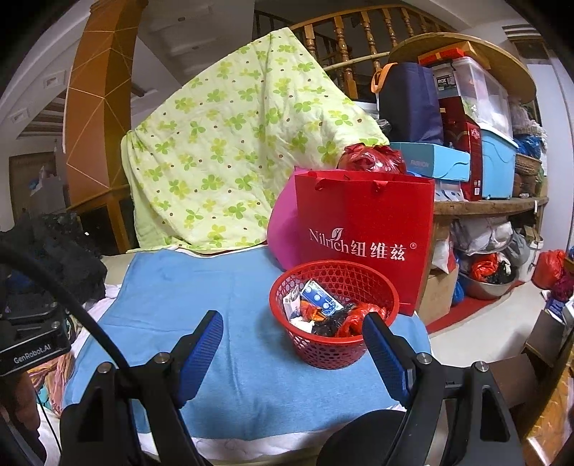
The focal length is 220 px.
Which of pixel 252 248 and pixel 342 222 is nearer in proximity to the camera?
pixel 342 222

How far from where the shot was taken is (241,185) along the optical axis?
1.206 meters

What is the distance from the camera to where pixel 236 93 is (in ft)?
3.425

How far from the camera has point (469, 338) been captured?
802mm

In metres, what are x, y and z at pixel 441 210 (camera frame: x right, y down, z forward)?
(0.500, -0.134, 0.596)

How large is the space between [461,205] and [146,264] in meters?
1.302

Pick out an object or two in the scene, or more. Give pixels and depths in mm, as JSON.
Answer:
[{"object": "black crumpled bag", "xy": [328, 324], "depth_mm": 368}, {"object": "knotted red plastic bag", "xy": [371, 160], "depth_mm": 568}, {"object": "red paper bag", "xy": [362, 229], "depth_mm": 455}]

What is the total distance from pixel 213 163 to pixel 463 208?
1.257 meters

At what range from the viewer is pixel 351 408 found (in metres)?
0.318

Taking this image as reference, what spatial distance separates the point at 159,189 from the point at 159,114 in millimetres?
516

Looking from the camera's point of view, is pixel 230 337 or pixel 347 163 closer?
pixel 230 337

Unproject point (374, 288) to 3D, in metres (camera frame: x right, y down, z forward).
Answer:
(0.185, 0.082, 0.453)

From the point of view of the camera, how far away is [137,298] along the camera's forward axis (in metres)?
0.672

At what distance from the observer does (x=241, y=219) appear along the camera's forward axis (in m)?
1.174

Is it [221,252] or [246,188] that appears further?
[246,188]

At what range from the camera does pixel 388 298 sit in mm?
398

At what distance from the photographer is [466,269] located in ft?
3.299

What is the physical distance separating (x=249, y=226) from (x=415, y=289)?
901mm
